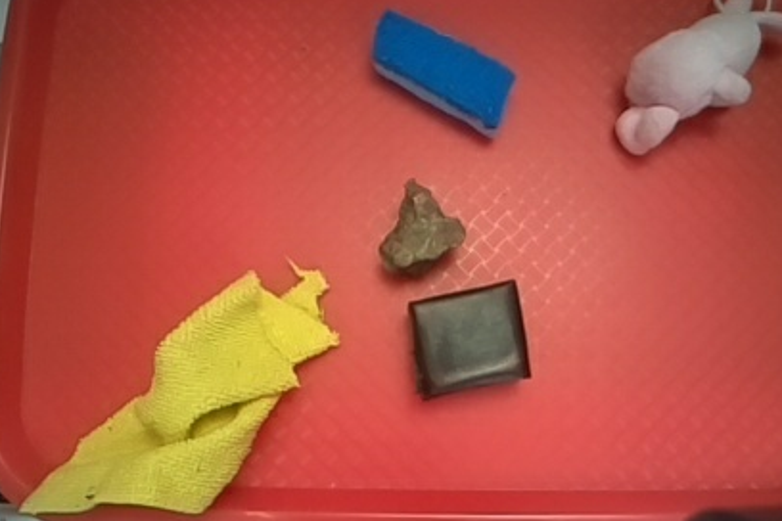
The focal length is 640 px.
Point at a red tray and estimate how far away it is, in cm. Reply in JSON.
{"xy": [769, 456], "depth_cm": 29.4}
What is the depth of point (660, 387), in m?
0.29
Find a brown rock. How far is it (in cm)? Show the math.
Location: (418, 230)
Edges: (395, 223), (455, 249)
Size in the image = √((455 - 395)² + (249 - 223)²) = 65 px
Real size ≈ 2.9 cm
Distance from the camera = focal length × real size / size in the image = 640 × 2.9 / 65 = 28.6 cm
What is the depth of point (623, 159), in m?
0.30
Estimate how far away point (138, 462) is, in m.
0.27
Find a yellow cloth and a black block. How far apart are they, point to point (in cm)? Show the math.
Yellow cloth: at (204, 397), depth ≈ 27.4 cm
Black block: at (470, 338), depth ≈ 27.9 cm
Offset across the image ≈ 11.9 cm
Depth offset = 27.9 - 27.4 = 0.5 cm
Straight-line distance = √(offset across the image² + depth offset²) = √(11.9² + 0.5²) = 11.9 cm
